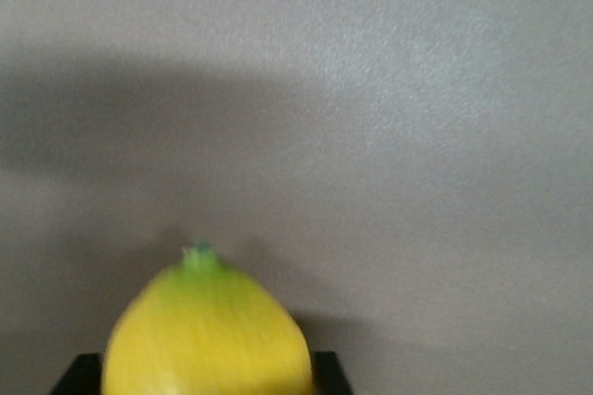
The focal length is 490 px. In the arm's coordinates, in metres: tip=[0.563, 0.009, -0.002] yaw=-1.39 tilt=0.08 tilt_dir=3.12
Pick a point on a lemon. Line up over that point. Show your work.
Lemon: at (207, 390)
Where the gripper would land: (207, 369)
Error right in the image ~ 0.003 m
Error up in the image ~ 0.024 m (measured in the arm's xy plane; from this camera angle, the point appears below the landing spot)
Image right, in the arm's axes = (cos(yaw), sin(yaw)) = (cos(-1.39), sin(-1.39)) = (0.180, -0.984)
Image up, in the arm's axes = (-sin(yaw), cos(yaw)) = (0.984, 0.180)
Move = error right * image right + error up * image up = 0.003 * (0.180, -0.984) + 0.024 * (0.984, 0.180) = (0.024, 0.001) m
Target = tip + move = (0.563, 0.009) + (0.024, 0.001) = (0.587, 0.010) m
Distance to move = sqrt(0.024**2 + 0.001**2) = 0.024 m
Lined up to begin with (within 0.02 m)? 0.024 >= 0.02, so no
